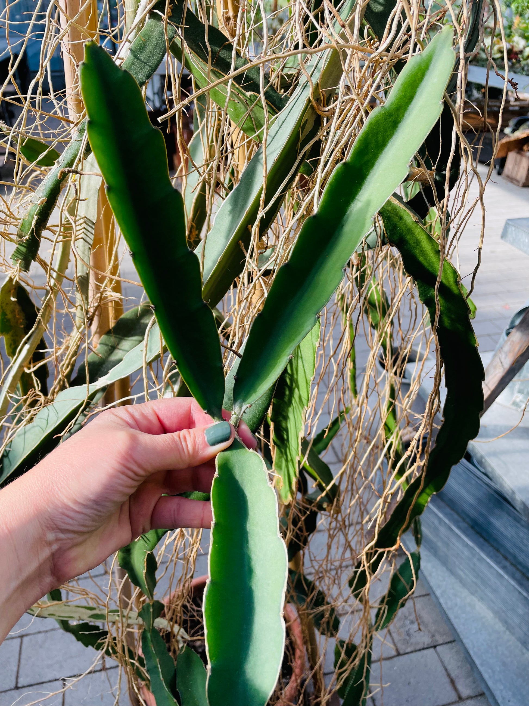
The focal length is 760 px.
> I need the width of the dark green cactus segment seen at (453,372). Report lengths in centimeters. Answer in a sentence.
The dark green cactus segment seen at (453,372) is roughly 4 cm across.
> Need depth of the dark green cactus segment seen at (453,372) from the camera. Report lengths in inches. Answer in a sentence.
The dark green cactus segment seen at (453,372) appears at a camera distance of 33 in.
